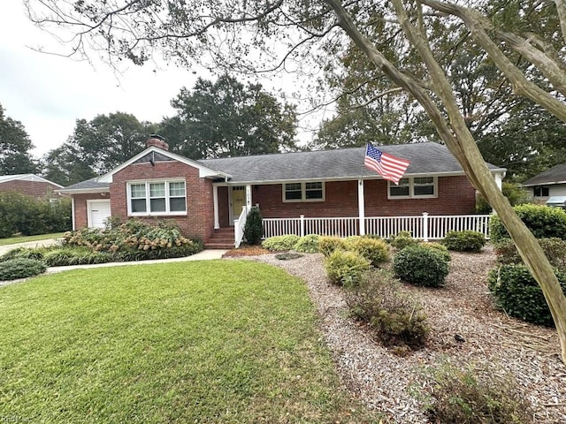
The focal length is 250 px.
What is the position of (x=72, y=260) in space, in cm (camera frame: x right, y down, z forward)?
(-720, 165, 844)

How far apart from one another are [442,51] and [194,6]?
680 centimetres

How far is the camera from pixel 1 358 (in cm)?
297

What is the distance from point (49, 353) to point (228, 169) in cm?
1125

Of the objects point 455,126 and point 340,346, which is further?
point 340,346

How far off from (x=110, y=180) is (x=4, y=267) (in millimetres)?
5369

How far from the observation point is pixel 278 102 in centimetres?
800

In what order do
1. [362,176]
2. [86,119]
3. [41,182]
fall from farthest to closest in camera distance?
[86,119], [41,182], [362,176]

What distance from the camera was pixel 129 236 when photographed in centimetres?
965

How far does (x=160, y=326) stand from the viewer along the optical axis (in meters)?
3.60

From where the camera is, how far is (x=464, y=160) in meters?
2.50

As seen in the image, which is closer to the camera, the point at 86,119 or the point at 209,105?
the point at 209,105

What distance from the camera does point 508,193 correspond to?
11.4 m

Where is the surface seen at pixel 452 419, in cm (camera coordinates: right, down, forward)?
(127, 155, 184)

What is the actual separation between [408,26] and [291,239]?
302 inches

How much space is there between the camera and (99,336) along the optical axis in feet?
11.1

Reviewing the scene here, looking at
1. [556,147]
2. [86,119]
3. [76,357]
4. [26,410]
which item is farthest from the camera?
[86,119]

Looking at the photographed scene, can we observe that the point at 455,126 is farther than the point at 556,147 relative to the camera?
No

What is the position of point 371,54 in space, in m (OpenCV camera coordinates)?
(1.30, -2.31, 3.60)

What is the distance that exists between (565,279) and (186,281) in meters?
6.60

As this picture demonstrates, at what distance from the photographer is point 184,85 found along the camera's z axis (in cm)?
3253

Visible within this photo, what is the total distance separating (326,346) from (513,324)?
8.60ft

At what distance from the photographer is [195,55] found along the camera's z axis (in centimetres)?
664
